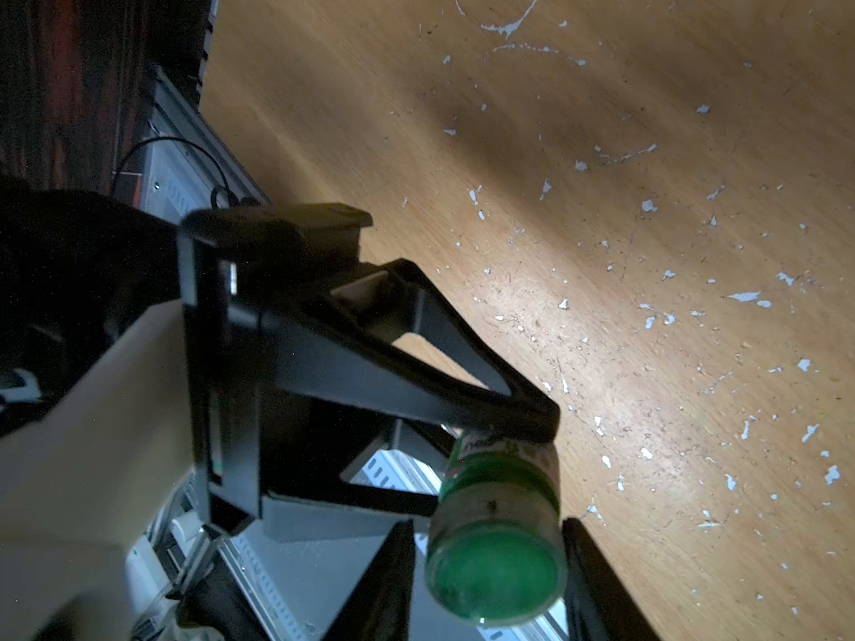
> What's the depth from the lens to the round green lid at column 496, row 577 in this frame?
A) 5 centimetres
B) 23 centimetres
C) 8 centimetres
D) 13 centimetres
C)
